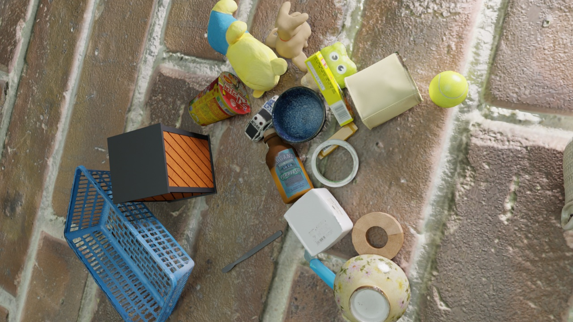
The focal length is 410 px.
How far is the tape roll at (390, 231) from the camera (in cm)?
78.0
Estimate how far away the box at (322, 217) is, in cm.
82.2
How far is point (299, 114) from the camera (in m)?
0.811
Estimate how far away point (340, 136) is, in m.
0.820
